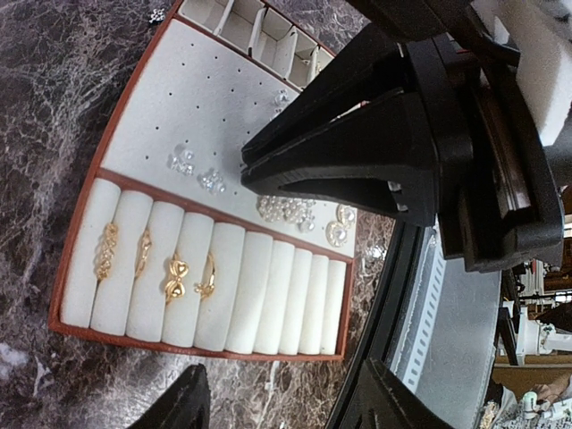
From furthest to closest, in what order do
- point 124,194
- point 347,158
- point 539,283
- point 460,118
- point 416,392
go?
point 539,283
point 416,392
point 124,194
point 347,158
point 460,118

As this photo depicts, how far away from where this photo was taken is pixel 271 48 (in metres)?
0.196

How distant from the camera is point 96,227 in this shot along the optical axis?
0.324 feet

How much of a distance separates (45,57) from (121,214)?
92 millimetres

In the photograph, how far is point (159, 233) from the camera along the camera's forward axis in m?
0.115

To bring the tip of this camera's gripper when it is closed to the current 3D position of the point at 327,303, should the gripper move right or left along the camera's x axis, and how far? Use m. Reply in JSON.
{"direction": "right", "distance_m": 0.025}

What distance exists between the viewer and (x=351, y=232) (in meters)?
0.186

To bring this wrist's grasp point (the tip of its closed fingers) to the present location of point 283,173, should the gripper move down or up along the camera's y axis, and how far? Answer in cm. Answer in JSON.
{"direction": "up", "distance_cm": 6.8}

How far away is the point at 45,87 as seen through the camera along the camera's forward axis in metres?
0.104

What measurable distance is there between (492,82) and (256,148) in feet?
0.290

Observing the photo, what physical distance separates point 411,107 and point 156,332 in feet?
0.377

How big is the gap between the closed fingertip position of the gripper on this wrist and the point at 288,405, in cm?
9.6

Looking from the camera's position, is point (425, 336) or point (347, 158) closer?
point (347, 158)

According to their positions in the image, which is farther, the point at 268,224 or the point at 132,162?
the point at 268,224

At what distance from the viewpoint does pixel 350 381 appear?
0.668ft

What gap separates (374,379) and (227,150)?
0.111 m

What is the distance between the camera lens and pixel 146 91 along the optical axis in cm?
11.6

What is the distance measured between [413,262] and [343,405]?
15.7 centimetres

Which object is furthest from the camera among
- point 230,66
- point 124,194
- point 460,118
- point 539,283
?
point 539,283

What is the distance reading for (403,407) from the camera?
0.060 metres

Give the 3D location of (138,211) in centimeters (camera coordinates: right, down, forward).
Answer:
(-5.4, -0.2, 11.0)

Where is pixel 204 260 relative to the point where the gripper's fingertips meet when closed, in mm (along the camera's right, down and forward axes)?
(-33, -35, 32)

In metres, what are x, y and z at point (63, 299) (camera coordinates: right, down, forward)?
(-0.075, 0.029, 0.087)

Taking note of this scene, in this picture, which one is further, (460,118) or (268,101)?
(268,101)

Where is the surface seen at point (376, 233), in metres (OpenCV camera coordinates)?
(0.082, 0.015, 0.247)

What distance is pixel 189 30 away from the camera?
0.132m

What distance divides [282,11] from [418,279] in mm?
281
